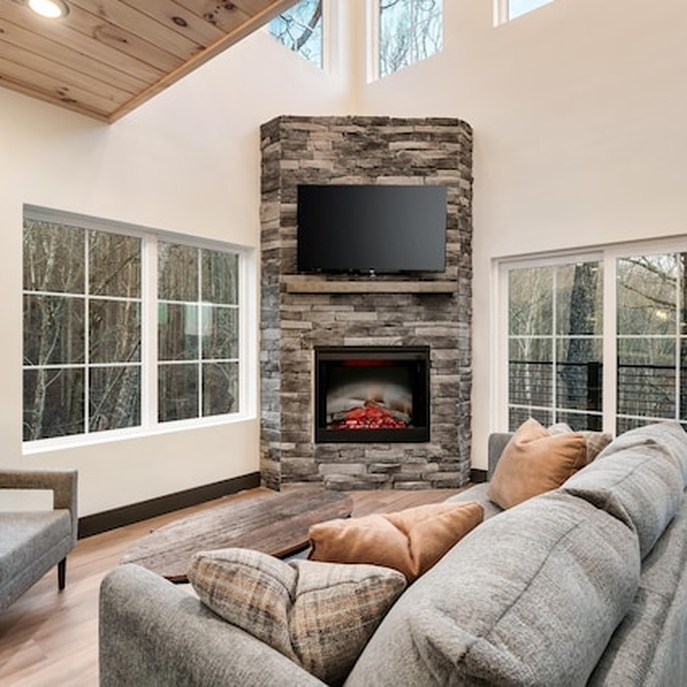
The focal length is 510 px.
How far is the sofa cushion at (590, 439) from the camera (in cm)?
214.5
